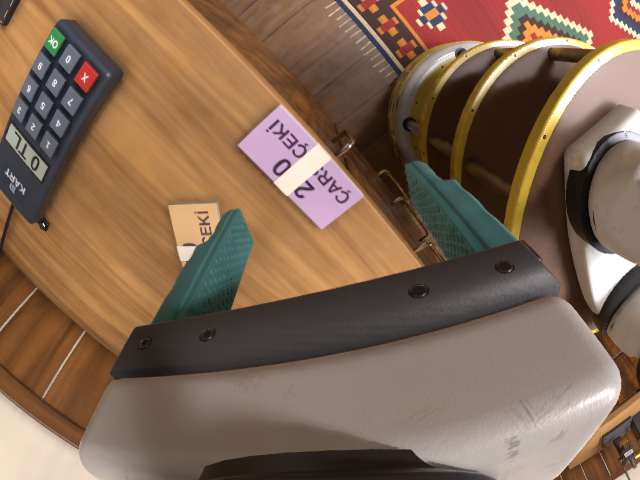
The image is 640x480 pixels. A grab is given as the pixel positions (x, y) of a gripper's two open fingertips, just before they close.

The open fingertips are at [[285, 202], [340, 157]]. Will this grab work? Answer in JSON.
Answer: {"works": true}

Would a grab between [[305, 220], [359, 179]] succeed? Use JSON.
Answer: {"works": false, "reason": "off_balance"}

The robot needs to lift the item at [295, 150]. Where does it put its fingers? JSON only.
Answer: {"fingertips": [[275, 192], [329, 144]]}

